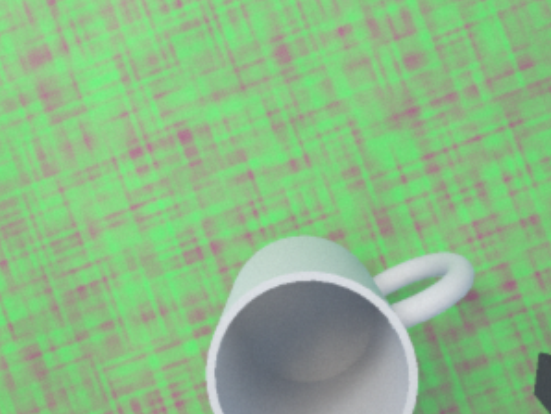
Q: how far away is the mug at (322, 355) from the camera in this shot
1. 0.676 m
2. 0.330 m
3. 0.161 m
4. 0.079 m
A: 2
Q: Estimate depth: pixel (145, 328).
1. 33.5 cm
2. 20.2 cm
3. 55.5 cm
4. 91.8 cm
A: 1
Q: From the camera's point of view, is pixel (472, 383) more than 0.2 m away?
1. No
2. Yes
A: 2
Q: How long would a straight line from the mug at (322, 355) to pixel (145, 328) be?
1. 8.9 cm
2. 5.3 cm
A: 1
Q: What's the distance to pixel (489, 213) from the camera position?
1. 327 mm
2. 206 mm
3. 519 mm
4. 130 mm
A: 1
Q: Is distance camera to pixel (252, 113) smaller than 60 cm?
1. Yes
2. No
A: 1
